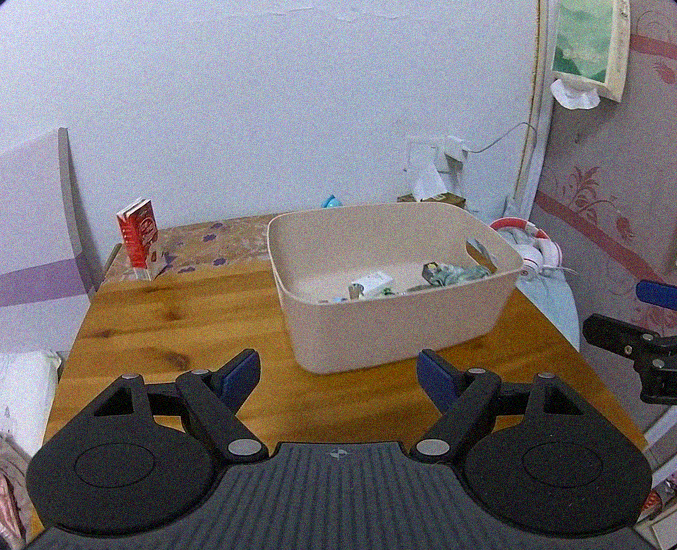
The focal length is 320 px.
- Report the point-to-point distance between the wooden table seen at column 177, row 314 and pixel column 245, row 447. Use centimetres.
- 41.1 centimetres
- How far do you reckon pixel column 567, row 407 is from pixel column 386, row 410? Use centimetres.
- 25.9 centimetres
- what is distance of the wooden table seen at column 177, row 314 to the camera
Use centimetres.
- 41.3 centimetres
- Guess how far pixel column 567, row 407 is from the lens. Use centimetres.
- 7.0 centimetres
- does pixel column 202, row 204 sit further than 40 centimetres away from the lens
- Yes
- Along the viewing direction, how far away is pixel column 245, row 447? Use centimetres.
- 6.0 centimetres
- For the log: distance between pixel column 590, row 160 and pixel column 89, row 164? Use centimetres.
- 116.8 centimetres
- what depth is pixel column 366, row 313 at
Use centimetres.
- 28.0 centimetres
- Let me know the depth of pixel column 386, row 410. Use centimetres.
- 30.7 centimetres
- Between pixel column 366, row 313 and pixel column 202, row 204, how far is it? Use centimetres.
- 52.9 centimetres
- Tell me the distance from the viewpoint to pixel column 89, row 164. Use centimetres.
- 51.2 centimetres
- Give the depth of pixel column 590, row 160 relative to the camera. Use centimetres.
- 56.5 centimetres
